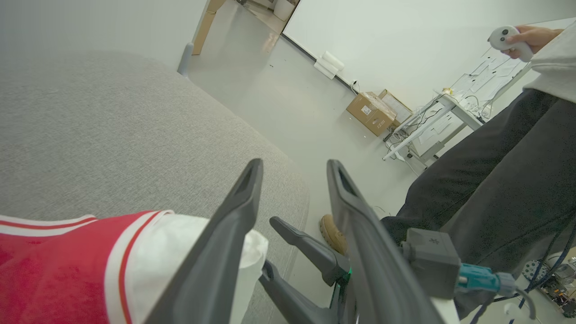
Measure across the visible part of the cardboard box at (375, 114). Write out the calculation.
True size ≈ 51.9 cm
Opposite edges: (355, 97), (388, 126)
Size in the image = √((388 - 355)² + (126 - 97)²) = 44 px
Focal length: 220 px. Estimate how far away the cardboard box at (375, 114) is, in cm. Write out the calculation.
Distance from the camera = focal length × true size / size in the image = 220 × 51.9 / 44 = 259.5 cm
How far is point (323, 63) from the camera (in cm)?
328.7
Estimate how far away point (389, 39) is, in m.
3.09
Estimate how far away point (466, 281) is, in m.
0.13
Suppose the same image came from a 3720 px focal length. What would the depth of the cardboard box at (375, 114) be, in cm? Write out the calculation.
Distance from the camera = focal length × true size / size in the image = 3720 × 51.9 / 44 = 4387.9 cm
